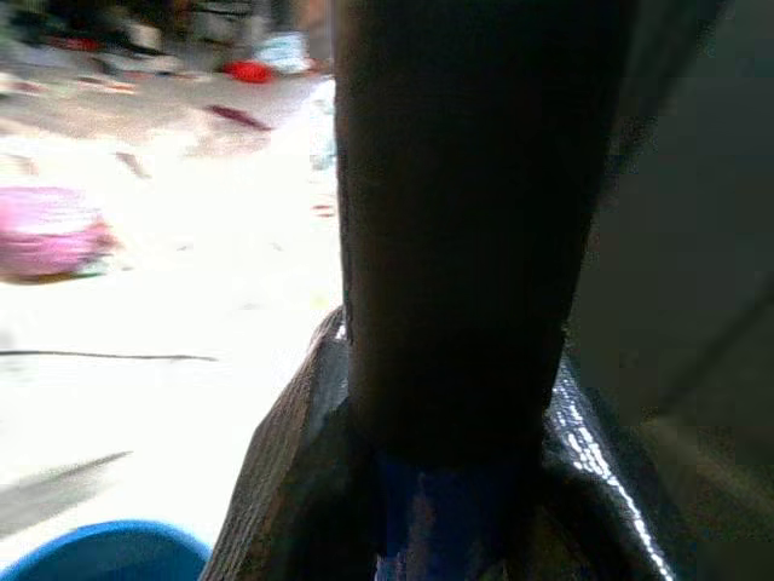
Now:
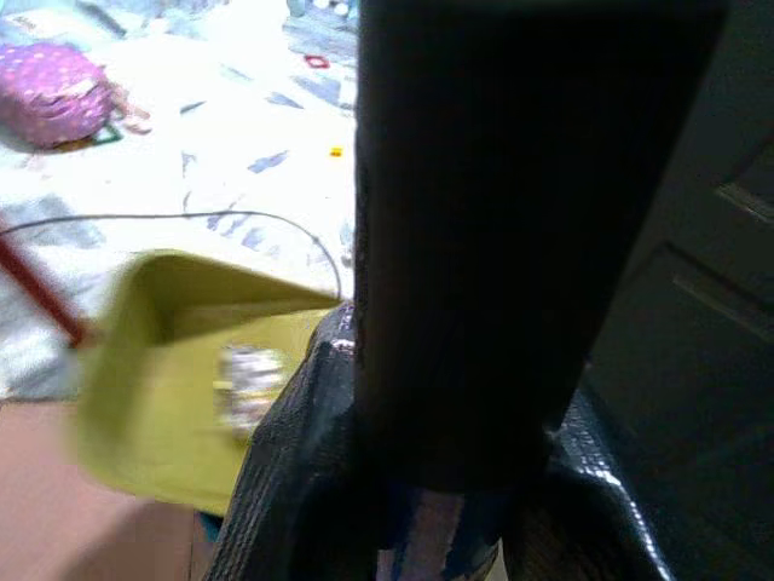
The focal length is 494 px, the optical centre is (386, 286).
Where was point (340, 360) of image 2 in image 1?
on the gripper
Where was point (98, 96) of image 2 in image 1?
[85, 233]
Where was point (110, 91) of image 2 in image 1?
[99, 229]
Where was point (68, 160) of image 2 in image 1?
[41, 292]
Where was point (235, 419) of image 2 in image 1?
out of view
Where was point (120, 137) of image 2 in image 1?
[100, 273]
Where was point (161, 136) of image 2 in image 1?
[143, 271]
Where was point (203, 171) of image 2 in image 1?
[175, 310]
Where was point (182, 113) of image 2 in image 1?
[175, 250]
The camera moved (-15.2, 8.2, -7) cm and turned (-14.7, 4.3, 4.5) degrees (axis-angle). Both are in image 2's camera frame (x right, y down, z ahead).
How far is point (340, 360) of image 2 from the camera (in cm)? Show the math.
In image 1: it moves with the camera, so can't triangulate
Depth by eye ≈ 6.8 cm
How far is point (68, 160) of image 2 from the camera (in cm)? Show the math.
In image 1: (41, 292)
Lens distortion: small
Without the rotation = (41, 292) rotated by (14.7, -4.3, -4.5) degrees = (-30, 191)
Shift in x = -30 − 68 = -98 px
Pixels from centre = -30 − 386 = -416 px
Depth = (focal length × move right − pixels from centre × move ahead) / shift = (494 × (-15.2) − (-416) × (-7)) / (-98) = (-7508.8 − 2912) / (-98) = -10420.8 / (-98) = 106.3 cm
